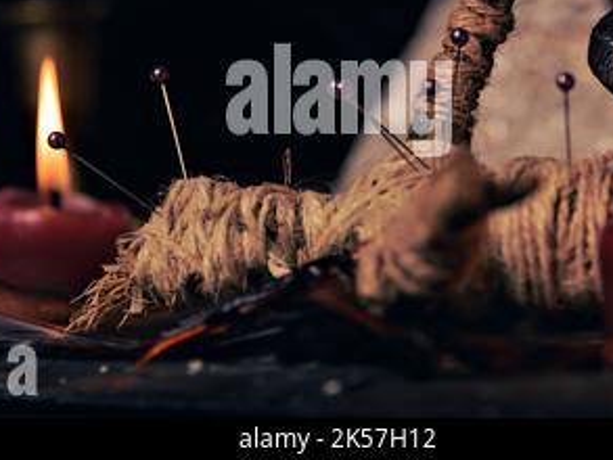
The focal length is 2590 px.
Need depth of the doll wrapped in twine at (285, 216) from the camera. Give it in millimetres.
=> Approximately 573 mm
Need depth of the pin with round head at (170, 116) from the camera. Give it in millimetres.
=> Approximately 581 mm
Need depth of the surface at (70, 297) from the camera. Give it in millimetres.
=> Approximately 622 mm
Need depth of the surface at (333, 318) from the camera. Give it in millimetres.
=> Approximately 488 mm
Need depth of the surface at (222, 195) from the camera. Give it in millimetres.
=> Approximately 582 mm
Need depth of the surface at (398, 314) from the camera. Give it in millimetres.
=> Approximately 488 mm
